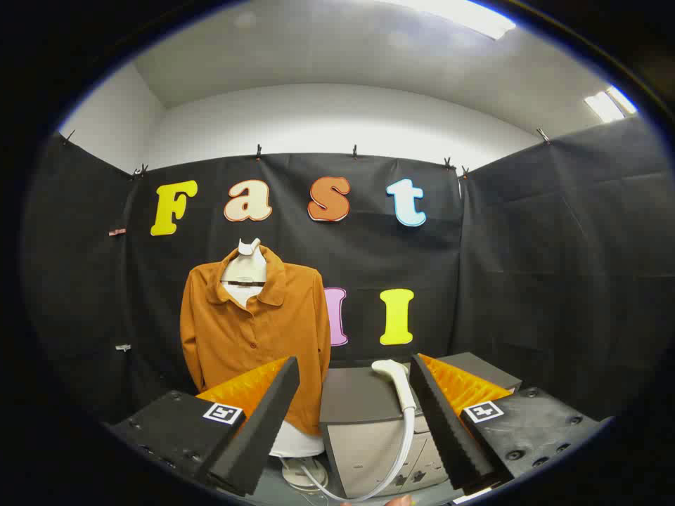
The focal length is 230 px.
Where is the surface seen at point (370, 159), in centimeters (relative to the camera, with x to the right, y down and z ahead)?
(16.4, -56.3, 110.0)

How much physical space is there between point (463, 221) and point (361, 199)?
0.57 m

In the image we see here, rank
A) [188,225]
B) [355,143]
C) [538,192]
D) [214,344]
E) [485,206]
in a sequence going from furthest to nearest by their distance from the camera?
[355,143] > [485,206] > [188,225] > [538,192] > [214,344]

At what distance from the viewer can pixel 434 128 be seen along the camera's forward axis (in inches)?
48.54

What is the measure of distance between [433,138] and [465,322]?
127.7cm

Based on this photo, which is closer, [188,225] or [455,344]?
[188,225]

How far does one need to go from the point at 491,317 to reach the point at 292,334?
0.92 meters

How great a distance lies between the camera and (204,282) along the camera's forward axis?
1.835 ft

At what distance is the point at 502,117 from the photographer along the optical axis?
138.5 centimetres

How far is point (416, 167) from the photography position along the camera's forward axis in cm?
112.2

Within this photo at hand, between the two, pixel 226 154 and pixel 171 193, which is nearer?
pixel 171 193

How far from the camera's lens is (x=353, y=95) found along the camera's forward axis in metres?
1.21

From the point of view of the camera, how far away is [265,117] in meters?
1.10

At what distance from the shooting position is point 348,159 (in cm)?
108.5

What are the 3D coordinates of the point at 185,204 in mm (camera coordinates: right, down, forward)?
(-753, -277, 931)

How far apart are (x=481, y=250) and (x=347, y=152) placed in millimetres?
900

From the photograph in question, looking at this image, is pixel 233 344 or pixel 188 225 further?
pixel 188 225

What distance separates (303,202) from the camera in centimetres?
103.0

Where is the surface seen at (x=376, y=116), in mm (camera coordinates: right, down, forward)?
(220, -989, 1188)

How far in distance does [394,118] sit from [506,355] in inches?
65.61

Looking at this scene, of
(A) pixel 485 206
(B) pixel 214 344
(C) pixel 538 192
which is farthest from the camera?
(A) pixel 485 206

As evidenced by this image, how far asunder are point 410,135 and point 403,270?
93.9 centimetres

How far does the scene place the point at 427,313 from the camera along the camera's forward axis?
40.74 inches
